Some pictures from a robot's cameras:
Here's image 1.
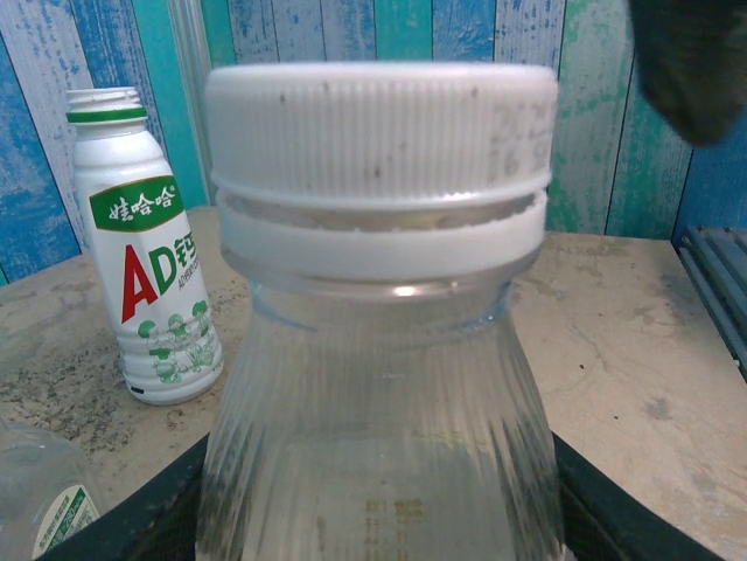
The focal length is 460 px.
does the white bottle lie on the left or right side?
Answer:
left
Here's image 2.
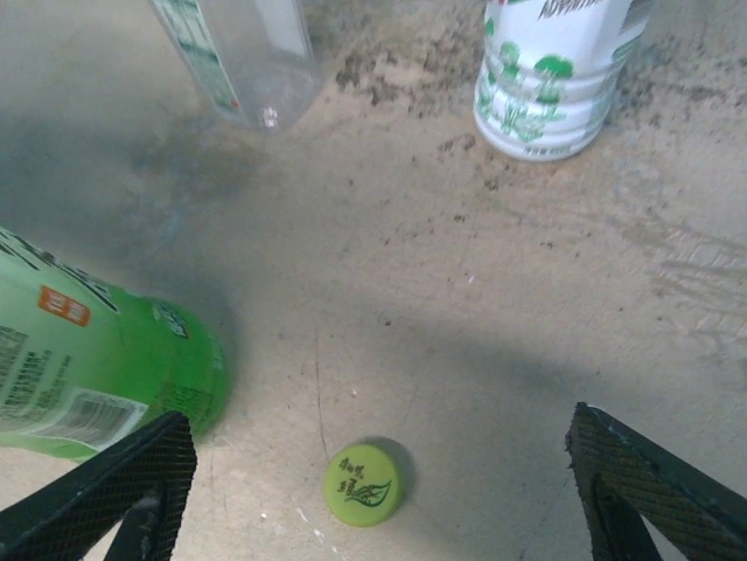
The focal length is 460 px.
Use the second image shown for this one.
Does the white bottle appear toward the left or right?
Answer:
right
